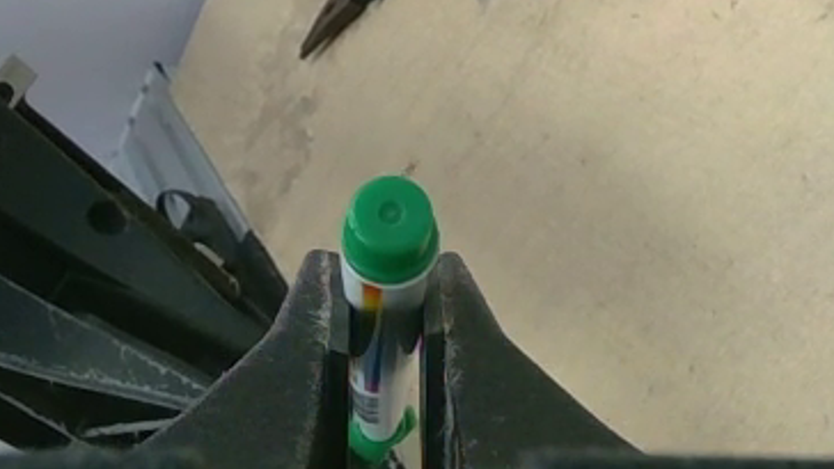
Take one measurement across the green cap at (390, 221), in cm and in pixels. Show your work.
True span ≈ 1.2 cm
Endpoints: (390, 177), (390, 282)
Span in pixels = 282 - 177 = 105 px
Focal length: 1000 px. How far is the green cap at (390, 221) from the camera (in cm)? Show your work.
Distance from the camera = focal length × true span / span in pixels = 1000 × 1.2 / 105 = 11.4 cm
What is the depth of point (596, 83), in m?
0.363
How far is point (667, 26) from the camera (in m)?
0.341
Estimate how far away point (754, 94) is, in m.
0.303
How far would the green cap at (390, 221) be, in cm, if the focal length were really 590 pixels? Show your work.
Distance from the camera = focal length × true span / span in pixels = 590 × 1.2 / 105 = 6.7 cm
